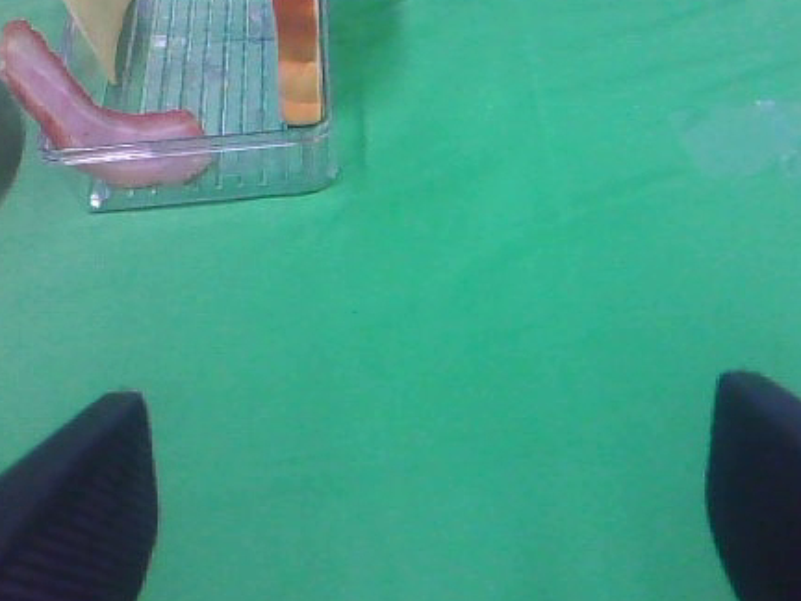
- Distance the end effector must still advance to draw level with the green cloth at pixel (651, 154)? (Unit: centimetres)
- around 34.5 cm
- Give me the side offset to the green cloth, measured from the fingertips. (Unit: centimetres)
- right: 12.5 cm
